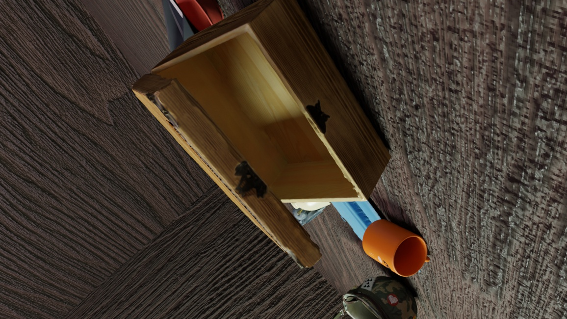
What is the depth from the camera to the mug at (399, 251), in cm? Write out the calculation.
Edge pixels: (366, 229), (423, 265)
Actual size across the view ~ 12.7 cm
Size in the image = sqrt((423 - 366)**2 + (265 - 229)**2) = 67 px
Focal length ~ 450 px
Distance from the camera = focal length * actual size / size in the image = 450 * 12.7 / 67 = 85.3 cm
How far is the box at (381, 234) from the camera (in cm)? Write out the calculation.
Edge pixels: (332, 203), (423, 265)
Actual size across the view ~ 23.8 cm
Size in the image = sqrt((423 - 332)**2 + (265 - 203)**2) = 110 px
Distance from the camera = focal length * actual size / size in the image = 450 * 23.8 / 110 = 97.4 cm
